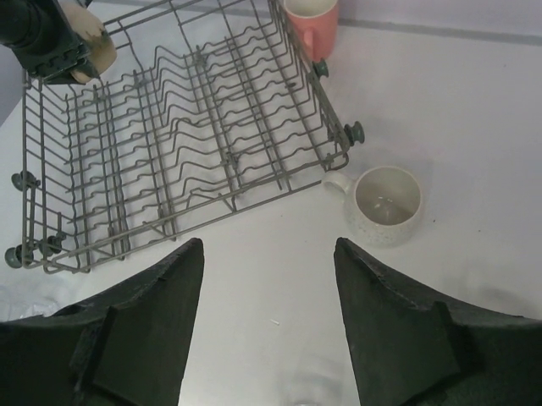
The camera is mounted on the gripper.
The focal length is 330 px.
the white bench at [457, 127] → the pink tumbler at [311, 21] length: 269 millimeters.
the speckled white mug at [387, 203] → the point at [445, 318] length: 414 millimeters.
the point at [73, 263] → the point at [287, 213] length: 339 millimeters.
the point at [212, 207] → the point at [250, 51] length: 313 millimeters.
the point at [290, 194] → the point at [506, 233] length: 288 millimeters.
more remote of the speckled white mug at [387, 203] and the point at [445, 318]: The speckled white mug at [387, 203].
